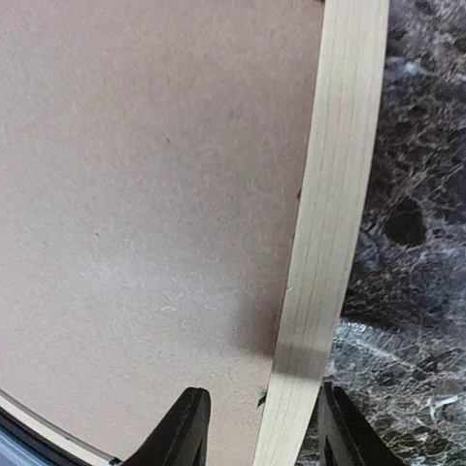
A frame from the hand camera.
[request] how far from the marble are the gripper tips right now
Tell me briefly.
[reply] About 86 millimetres.
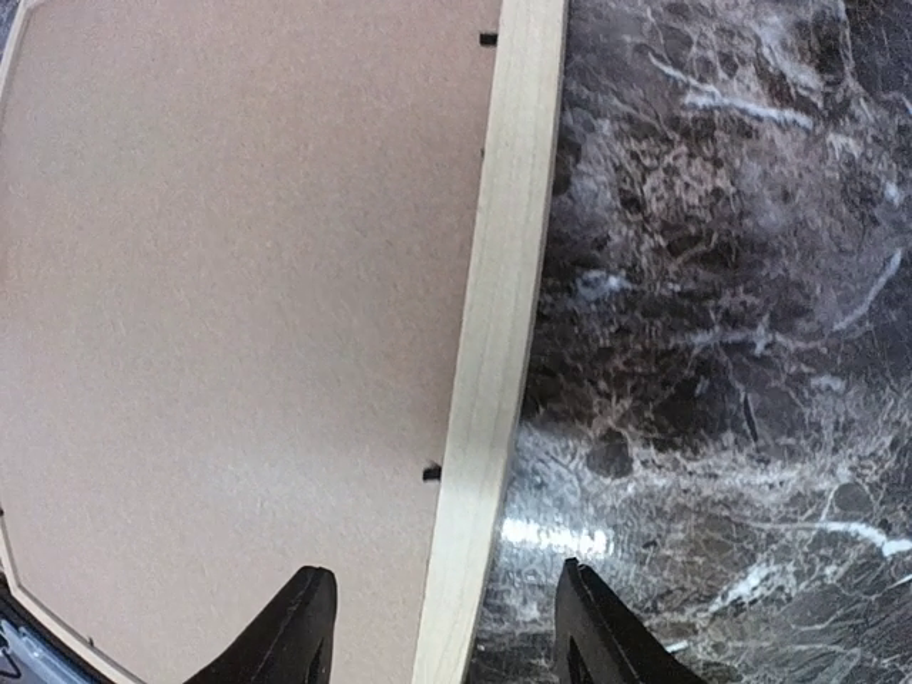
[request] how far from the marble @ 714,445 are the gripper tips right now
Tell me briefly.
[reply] About 102 millimetres.
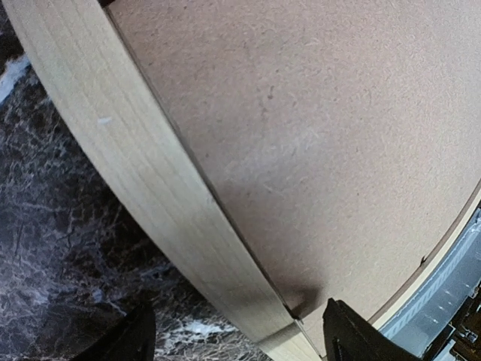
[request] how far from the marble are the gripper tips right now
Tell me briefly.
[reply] About 64 millimetres.
